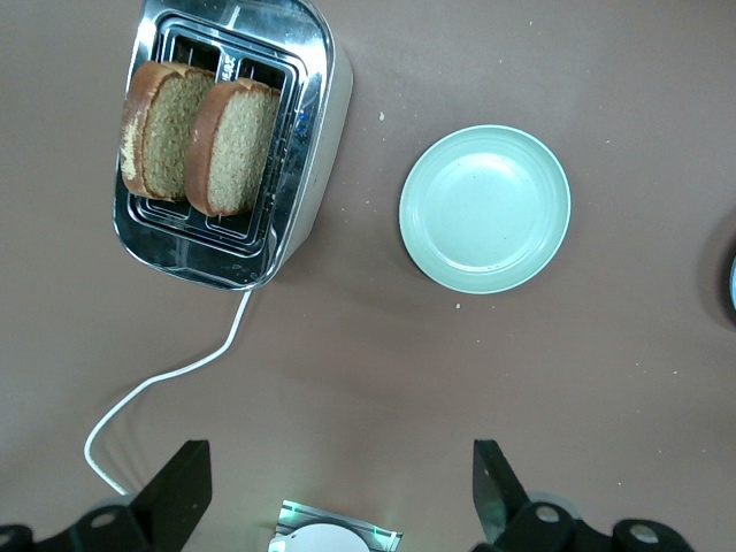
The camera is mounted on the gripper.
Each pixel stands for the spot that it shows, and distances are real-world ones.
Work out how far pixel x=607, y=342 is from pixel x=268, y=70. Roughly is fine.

0.52 m.

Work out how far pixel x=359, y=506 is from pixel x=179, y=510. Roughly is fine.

0.63 m.

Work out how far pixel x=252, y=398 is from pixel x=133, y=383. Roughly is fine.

0.17 m.

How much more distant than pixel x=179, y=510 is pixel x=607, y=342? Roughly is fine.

0.46 m.

